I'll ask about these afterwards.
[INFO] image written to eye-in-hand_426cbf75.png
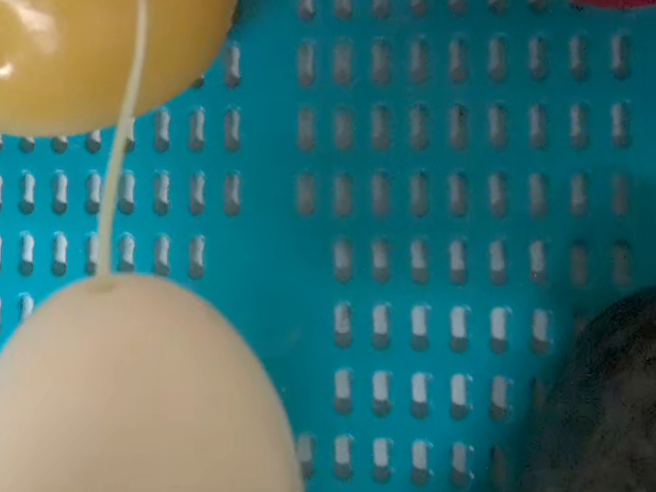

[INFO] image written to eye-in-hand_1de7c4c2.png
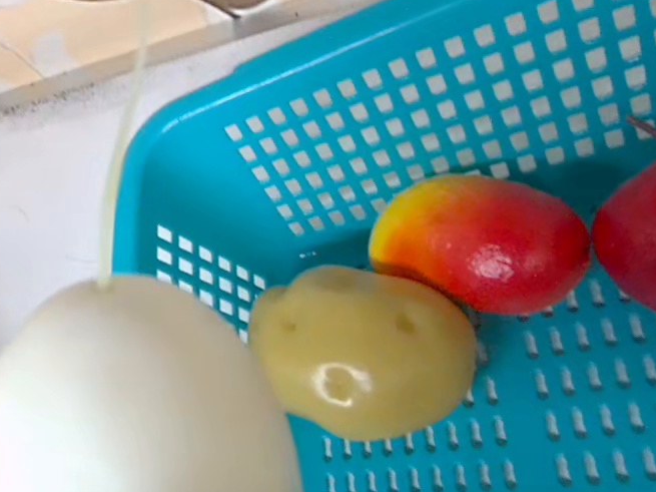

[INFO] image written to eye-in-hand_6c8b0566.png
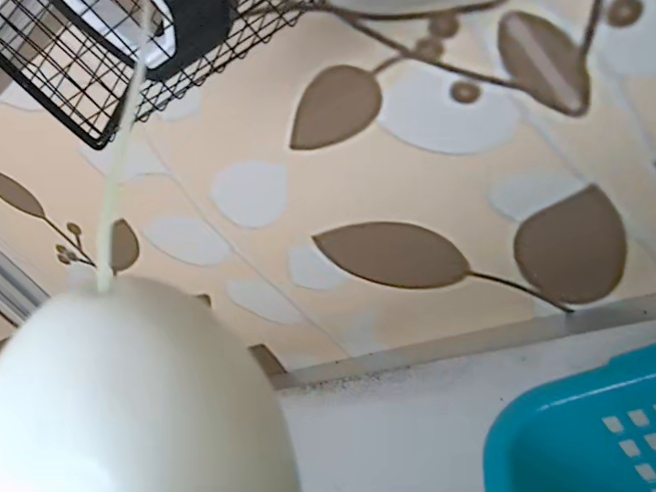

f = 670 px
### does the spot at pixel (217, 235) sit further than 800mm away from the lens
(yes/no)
no

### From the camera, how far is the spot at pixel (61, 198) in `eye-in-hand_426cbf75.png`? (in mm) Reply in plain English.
168mm from the camera.

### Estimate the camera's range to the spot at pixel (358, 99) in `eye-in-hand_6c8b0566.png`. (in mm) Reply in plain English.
Estimated at 484mm.

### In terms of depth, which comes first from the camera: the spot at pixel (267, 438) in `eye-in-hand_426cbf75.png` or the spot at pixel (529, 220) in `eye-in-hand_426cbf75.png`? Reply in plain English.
The spot at pixel (267, 438) in `eye-in-hand_426cbf75.png` is nearer the lens.

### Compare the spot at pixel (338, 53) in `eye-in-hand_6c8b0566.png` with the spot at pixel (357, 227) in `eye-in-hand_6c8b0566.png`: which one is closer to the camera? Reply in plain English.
The spot at pixel (338, 53) in `eye-in-hand_6c8b0566.png` is nearer the lens.

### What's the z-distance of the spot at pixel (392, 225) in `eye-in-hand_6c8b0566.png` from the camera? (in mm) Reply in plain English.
The spot at pixel (392, 225) in `eye-in-hand_6c8b0566.png` sits about 560mm away.

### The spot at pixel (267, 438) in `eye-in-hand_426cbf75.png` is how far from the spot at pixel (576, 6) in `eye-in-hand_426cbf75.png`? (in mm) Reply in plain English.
roughly 141mm

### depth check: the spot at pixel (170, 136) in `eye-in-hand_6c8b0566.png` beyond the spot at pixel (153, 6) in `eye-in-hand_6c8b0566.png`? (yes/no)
yes

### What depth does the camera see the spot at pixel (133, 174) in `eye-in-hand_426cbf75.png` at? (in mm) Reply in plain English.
Around 168mm.

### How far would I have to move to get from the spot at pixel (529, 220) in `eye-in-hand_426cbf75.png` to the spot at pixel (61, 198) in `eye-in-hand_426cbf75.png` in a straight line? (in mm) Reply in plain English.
~115mm

